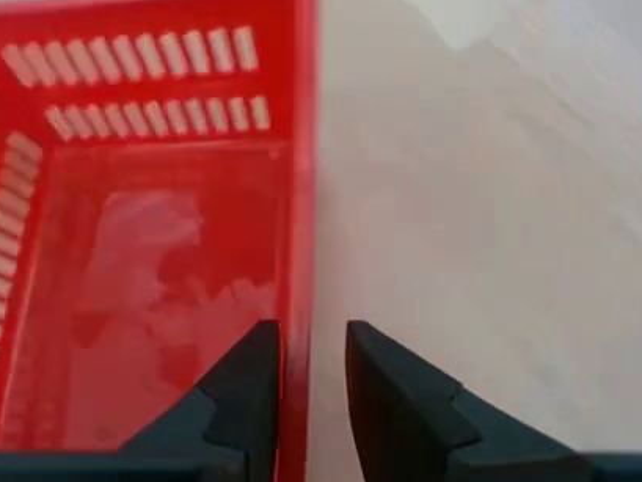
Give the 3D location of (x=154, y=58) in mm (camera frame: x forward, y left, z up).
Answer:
(145, 49, 54)

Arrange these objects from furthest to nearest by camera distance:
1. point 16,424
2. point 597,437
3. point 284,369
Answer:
1. point 16,424
2. point 597,437
3. point 284,369

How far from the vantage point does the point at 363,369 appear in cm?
9.2

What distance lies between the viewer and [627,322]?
0.445 ft

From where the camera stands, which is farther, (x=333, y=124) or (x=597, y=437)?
(x=333, y=124)

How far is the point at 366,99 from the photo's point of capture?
0.536 feet

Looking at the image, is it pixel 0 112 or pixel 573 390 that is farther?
pixel 0 112

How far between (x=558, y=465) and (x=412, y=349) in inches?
3.66

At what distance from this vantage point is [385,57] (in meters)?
0.168

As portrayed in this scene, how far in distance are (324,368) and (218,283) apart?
4.4 cm

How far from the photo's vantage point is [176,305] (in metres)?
0.157

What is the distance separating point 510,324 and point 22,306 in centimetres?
15.1

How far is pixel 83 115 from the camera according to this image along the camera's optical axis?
0.537 feet

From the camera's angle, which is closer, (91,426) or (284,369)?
(284,369)

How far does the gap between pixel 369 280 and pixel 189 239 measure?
0.201 feet

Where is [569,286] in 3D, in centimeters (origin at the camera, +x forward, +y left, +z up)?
(14.0, -6.4, -1.2)

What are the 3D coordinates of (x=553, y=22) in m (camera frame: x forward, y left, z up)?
(0.167, -0.072, 0.068)

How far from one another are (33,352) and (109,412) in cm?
3.4

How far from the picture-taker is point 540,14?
168 millimetres

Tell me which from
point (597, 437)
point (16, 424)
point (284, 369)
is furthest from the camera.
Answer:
point (16, 424)

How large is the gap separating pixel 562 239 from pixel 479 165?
3.0 cm

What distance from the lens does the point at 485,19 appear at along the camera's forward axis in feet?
0.556

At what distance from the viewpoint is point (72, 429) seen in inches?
5.77
